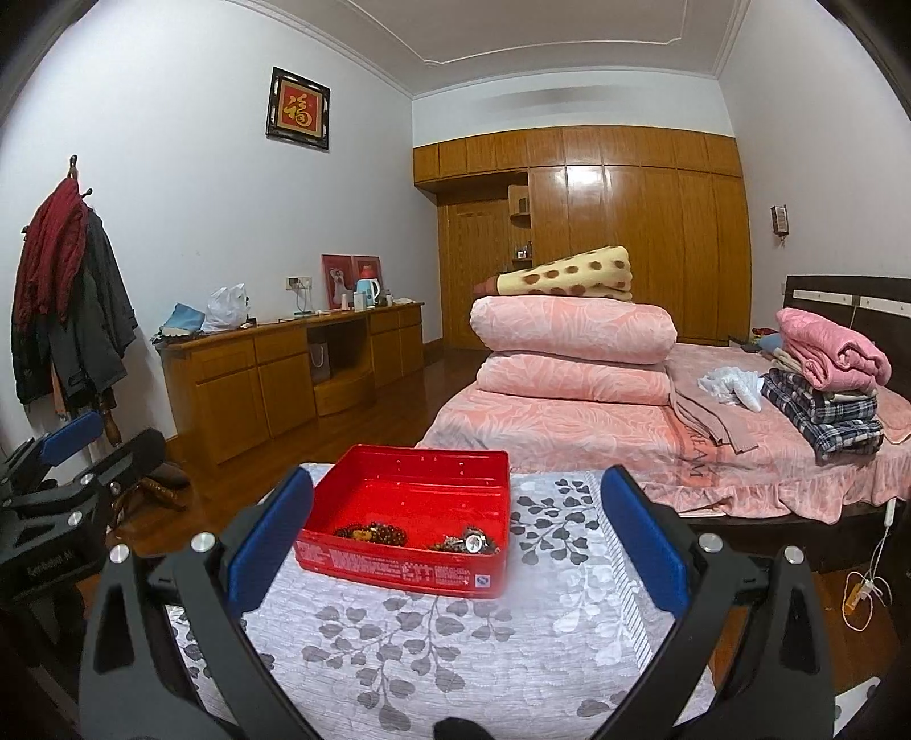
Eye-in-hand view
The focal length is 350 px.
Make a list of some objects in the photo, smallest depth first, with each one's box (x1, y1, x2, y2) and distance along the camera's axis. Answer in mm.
red plastic box: [294, 445, 511, 598]; 519 mm
white plastic bag: [698, 366, 764, 413]; 889 mm
folded pink blanket: [470, 295, 676, 365]; 974 mm
folded pink blanket: [477, 352, 671, 406]; 1063 mm
wooden cabinet: [196, 369, 269, 464]; 1474 mm
white plastic bag: [201, 283, 247, 333]; 1496 mm
wooden cabinet: [258, 354, 316, 438]; 1802 mm
framed red picture: [266, 67, 330, 150]; 1959 mm
wooden cabinet: [371, 328, 403, 388]; 2663 mm
framed red picture: [322, 254, 357, 309]; 2734 mm
framed red picture: [351, 256, 385, 289]; 3117 mm
wooden cabinet: [465, 135, 496, 174]; 3232 mm
wooden cabinet: [439, 138, 467, 178]; 3375 mm
wooden cabinet: [413, 144, 440, 183]; 3479 mm

